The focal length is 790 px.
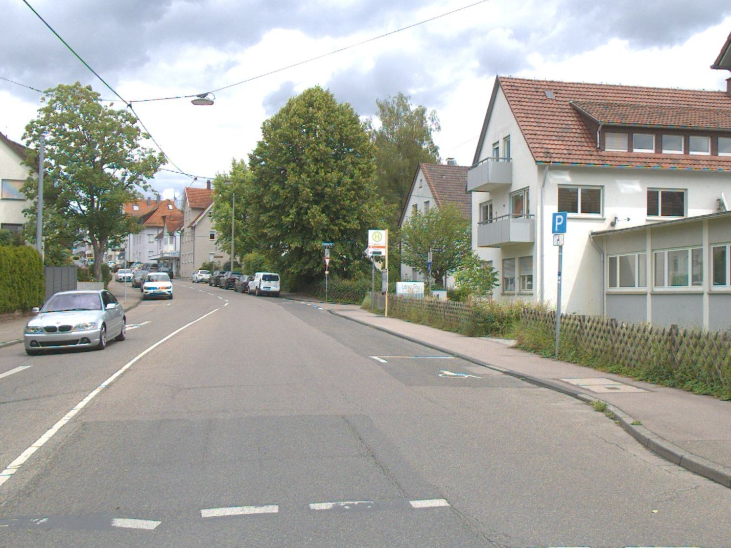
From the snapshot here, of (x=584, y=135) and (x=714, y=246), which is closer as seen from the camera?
(x=714, y=246)

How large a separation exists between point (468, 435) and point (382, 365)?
6.63 meters

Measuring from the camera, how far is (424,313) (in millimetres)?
28051

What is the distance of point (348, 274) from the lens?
6355 centimetres

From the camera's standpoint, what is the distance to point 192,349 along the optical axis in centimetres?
1799

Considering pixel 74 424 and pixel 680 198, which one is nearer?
pixel 74 424

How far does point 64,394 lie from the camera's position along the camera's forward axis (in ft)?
36.7

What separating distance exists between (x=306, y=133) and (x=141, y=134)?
52.5 feet

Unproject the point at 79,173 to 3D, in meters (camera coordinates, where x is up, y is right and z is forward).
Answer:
(5.77, -17.21, 47.87)

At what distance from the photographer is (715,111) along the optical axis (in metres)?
38.5

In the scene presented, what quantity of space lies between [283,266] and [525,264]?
3099cm

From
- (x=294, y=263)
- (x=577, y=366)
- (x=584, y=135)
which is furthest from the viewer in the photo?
(x=294, y=263)

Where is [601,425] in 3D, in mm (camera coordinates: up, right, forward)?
(-1625, 2652, 8815)

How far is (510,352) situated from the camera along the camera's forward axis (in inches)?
680

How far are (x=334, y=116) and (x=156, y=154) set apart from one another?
16502mm

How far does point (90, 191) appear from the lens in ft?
175

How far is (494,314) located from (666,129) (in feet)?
58.4

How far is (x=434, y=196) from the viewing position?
6781 cm

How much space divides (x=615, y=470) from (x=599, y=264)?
28.4 meters

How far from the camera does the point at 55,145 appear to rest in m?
48.3

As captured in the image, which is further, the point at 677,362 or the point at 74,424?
the point at 677,362

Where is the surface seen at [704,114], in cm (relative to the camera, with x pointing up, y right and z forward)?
(730, 1621, 3763)

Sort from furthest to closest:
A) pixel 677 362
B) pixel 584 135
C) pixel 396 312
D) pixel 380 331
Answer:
1. pixel 584 135
2. pixel 396 312
3. pixel 380 331
4. pixel 677 362
